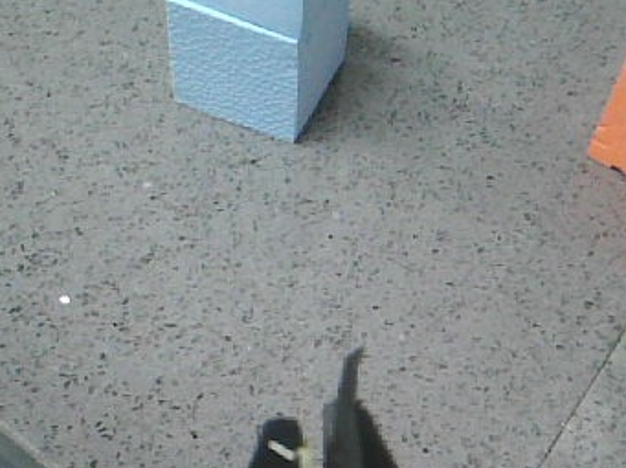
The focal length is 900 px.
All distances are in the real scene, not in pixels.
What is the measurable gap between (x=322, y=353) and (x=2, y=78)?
0.659 feet

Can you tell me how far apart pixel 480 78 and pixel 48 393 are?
244 millimetres

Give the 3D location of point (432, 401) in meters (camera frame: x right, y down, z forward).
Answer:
(0.043, 0.061, 0.330)

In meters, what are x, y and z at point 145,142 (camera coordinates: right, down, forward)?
(-0.073, -0.040, 0.396)

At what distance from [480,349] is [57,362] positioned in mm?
157

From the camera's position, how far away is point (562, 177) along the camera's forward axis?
1.303 ft

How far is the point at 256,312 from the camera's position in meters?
0.348

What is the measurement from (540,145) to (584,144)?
0.067 feet

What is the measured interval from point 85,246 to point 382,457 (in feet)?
0.917

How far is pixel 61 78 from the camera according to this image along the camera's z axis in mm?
416

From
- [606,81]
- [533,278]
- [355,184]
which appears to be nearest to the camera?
[533,278]

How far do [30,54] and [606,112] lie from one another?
262mm

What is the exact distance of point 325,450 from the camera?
0.338ft

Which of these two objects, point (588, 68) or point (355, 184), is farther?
point (588, 68)

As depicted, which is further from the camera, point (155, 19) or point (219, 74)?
point (155, 19)

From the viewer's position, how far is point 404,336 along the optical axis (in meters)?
0.345

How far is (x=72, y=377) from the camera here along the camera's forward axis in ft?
1.073

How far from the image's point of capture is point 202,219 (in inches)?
14.67

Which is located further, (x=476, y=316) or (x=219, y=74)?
(x=219, y=74)

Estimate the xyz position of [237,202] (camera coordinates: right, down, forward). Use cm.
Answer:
(-3.2, -1.3, 37.9)

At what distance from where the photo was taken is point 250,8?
1.153ft

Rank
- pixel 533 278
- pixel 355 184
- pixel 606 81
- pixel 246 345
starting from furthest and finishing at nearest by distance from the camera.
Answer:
pixel 606 81 → pixel 355 184 → pixel 533 278 → pixel 246 345

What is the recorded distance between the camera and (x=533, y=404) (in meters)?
0.331
